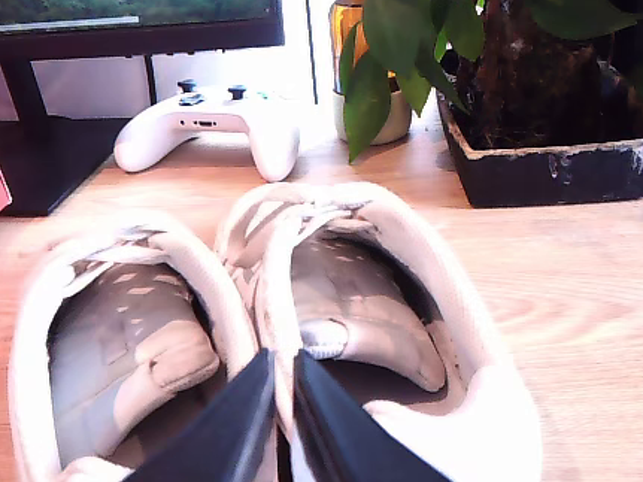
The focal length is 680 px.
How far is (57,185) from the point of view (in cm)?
52.4

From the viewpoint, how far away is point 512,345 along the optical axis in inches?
13.23

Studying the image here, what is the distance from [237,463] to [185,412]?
19.3 cm

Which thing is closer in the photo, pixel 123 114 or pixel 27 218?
pixel 27 218

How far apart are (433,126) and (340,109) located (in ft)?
0.271

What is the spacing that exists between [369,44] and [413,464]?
1.232 ft

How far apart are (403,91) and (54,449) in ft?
1.201

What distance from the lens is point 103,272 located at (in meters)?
0.286

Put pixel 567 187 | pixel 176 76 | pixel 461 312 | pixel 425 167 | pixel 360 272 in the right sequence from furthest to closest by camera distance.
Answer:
1. pixel 176 76
2. pixel 425 167
3. pixel 567 187
4. pixel 360 272
5. pixel 461 312

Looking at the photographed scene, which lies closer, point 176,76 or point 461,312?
point 461,312

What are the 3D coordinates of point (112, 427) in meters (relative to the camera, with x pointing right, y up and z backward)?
(-0.078, -0.069, -0.250)

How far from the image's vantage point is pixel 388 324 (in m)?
0.267

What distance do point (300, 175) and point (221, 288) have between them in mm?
277

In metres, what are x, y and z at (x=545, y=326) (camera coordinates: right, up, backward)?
(0.110, -0.042, -0.348)

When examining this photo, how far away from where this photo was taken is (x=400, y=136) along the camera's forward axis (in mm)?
551

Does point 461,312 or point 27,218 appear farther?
point 27,218

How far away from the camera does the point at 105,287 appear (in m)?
0.286

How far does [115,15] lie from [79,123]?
8.69 inches

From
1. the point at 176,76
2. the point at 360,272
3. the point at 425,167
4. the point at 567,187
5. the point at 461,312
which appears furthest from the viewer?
the point at 176,76

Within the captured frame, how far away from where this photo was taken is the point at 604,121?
493mm

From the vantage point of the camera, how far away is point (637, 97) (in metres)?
0.472

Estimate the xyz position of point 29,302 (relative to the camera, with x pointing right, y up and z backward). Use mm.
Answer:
(-111, -23, -251)

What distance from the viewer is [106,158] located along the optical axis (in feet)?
1.883
